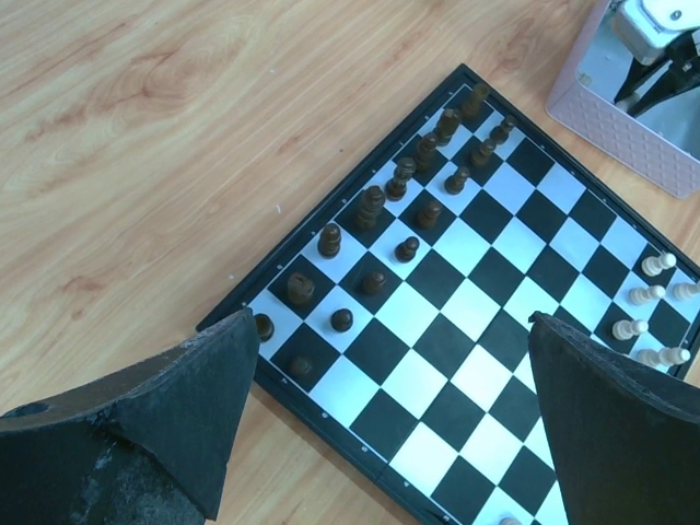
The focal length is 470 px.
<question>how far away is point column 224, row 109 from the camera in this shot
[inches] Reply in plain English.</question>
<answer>Seen from the camera, point column 224, row 109 lies at a depth of 15.6in.</answer>
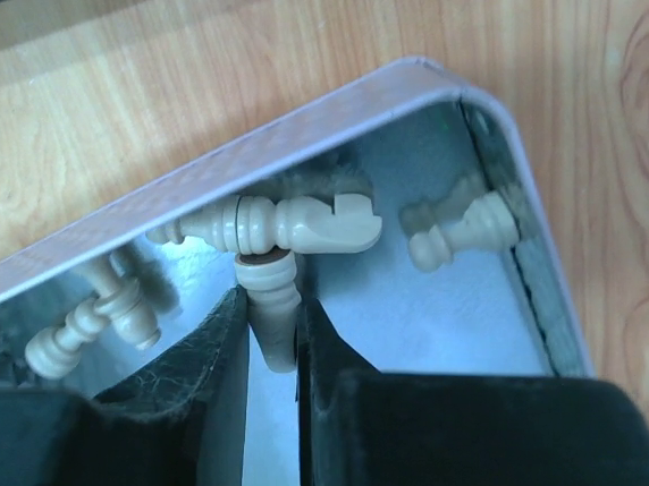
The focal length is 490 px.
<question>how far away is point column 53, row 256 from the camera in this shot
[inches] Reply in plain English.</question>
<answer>Seen from the camera, point column 53, row 256 lies at a depth of 4.4in.</answer>
